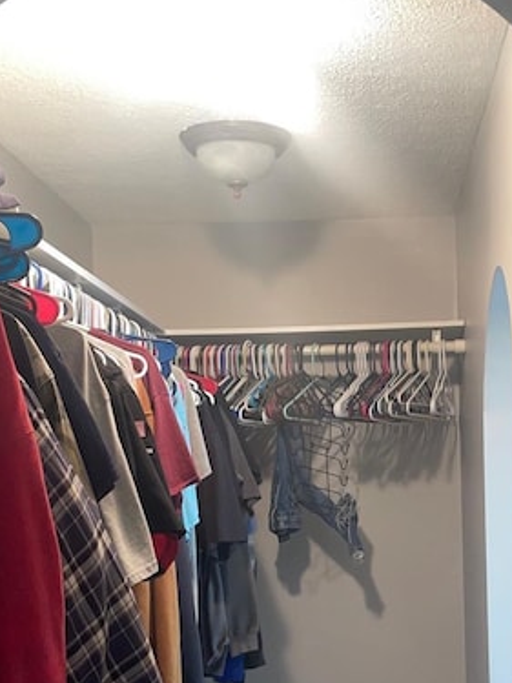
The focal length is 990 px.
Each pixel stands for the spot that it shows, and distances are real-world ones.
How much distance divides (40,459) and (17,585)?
19 cm

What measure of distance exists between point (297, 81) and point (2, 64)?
24.6 inches

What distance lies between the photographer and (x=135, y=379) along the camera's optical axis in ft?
6.71

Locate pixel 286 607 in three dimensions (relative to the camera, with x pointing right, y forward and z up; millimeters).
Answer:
(101, 3227, -888)

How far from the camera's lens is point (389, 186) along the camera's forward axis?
306 cm

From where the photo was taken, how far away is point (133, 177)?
3002 mm

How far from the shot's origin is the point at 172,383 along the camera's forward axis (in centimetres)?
244

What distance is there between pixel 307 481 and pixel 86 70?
1413mm

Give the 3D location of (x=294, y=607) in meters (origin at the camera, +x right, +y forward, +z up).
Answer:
(0.13, 3.23, -0.89)

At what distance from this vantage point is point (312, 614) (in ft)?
10.5

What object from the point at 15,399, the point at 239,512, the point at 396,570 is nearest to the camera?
the point at 15,399

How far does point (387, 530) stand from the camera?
321 centimetres

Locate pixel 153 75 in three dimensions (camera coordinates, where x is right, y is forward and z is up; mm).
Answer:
(-215, 2300, 564)

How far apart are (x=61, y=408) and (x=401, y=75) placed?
3.91ft

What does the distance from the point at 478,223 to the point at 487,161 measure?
26 centimetres

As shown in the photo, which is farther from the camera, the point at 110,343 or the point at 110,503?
the point at 110,343

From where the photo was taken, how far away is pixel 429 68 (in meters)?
2.22

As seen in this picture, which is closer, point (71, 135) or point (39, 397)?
point (39, 397)

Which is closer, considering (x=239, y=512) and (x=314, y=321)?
(x=239, y=512)

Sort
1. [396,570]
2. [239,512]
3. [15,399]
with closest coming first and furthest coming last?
[15,399] < [239,512] < [396,570]

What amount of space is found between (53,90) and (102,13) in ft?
1.35

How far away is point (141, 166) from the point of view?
2.91 metres

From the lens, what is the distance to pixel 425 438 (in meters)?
3.21
